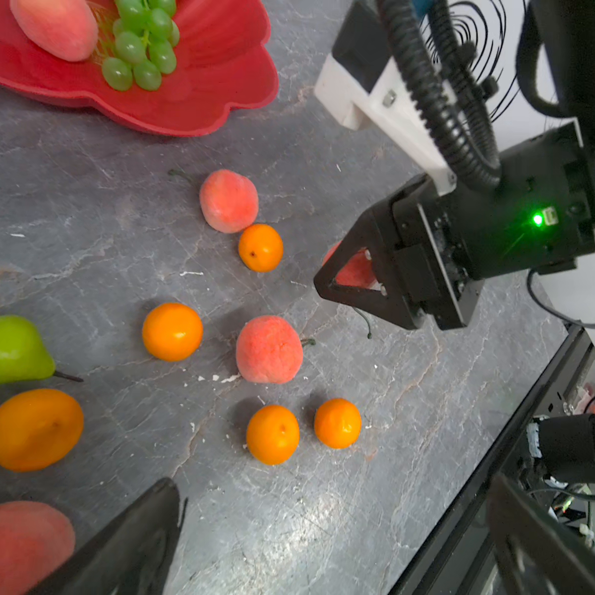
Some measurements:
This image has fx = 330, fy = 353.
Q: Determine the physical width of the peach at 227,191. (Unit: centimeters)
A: 3.9
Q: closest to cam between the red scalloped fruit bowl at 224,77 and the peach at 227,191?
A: peach
